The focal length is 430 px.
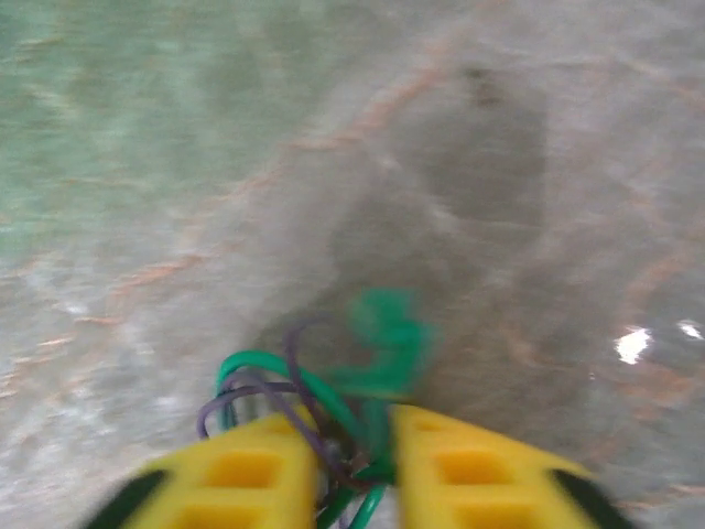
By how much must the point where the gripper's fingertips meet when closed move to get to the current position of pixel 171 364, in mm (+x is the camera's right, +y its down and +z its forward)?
(-44, -11, 8)

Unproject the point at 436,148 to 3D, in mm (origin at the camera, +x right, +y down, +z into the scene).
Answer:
(14, -20, 78)

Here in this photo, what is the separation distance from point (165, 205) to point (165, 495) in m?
0.058

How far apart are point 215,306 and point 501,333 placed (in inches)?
2.38

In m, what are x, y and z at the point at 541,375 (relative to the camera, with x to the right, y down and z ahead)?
(0.035, 0.022, 0.082)

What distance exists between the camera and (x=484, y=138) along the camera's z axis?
0.076 meters

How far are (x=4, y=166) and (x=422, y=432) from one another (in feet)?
0.361

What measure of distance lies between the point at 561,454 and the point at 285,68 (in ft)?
0.302

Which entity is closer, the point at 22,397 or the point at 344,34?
the point at 344,34

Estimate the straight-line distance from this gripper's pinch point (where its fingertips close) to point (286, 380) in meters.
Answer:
0.018

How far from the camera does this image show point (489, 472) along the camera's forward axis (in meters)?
0.071

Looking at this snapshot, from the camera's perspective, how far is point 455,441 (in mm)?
73

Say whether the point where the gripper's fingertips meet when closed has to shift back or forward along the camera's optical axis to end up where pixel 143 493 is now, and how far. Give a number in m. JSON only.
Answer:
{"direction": "back", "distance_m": 0.034}

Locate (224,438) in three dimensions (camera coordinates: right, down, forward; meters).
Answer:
(-0.023, 0.031, 0.075)

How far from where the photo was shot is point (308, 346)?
0.302ft

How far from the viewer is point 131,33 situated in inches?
3.38

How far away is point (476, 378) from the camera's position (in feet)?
0.280

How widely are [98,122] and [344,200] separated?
0.186 feet

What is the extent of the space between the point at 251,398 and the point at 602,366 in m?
0.073

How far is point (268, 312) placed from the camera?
3.64 inches

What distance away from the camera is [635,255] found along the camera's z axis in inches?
2.92

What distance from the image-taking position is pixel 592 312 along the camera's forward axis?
0.255 ft

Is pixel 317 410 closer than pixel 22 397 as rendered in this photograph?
Yes

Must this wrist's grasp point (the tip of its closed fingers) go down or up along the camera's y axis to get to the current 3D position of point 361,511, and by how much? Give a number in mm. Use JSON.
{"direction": "down", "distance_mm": 20}
